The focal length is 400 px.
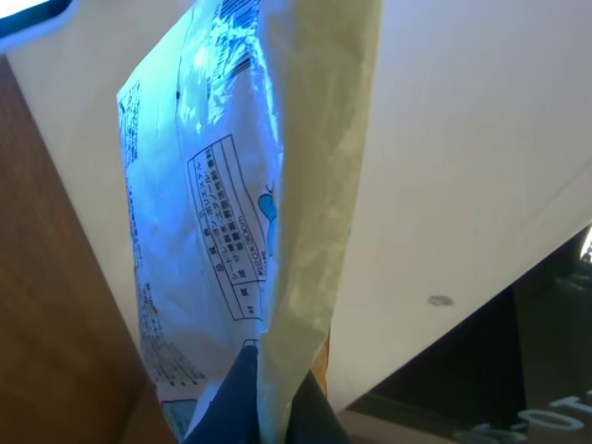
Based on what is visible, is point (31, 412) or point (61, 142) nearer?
point (61, 142)

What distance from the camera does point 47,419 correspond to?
0.419 m

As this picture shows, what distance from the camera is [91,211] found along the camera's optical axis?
35.4 centimetres

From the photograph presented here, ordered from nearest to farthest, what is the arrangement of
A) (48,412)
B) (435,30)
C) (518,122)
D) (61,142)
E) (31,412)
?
(435,30) < (518,122) < (61,142) < (31,412) < (48,412)

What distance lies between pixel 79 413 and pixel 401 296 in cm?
44.8

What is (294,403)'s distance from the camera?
6.6 centimetres

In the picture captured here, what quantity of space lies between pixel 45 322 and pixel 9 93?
222 mm

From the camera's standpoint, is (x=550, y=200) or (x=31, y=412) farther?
(x=31, y=412)

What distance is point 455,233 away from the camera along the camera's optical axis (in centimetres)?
27.7

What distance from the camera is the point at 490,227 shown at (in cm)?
26.6

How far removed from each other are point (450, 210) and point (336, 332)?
22.5 centimetres

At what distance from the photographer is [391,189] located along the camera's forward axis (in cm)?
25.8

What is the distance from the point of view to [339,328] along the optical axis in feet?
1.402

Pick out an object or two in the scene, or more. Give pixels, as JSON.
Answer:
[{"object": "packet", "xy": [236, 211]}]

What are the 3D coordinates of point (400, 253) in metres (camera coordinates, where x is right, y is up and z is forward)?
(0.077, -0.024, 0.306)

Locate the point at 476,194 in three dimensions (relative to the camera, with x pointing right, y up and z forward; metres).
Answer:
(0.108, 0.017, 0.247)

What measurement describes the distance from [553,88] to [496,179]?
59mm

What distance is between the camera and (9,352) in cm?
32.0
